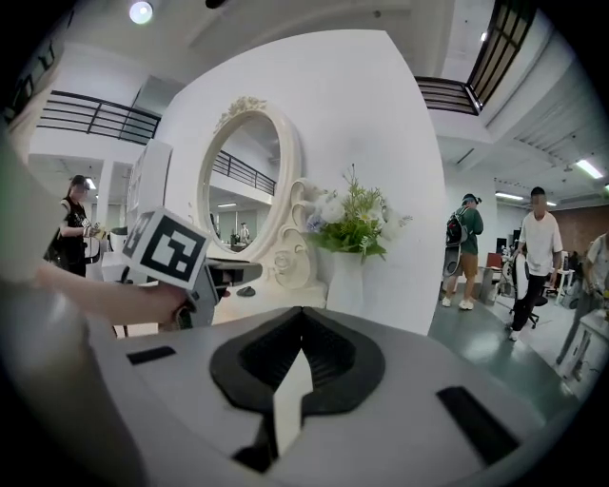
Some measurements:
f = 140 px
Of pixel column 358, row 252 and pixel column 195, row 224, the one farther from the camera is pixel column 195, row 224.
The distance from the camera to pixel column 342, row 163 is 375 millimeters.
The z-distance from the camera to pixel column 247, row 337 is 63 millimeters.
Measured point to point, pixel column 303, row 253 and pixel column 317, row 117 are 436 millimeters apart.
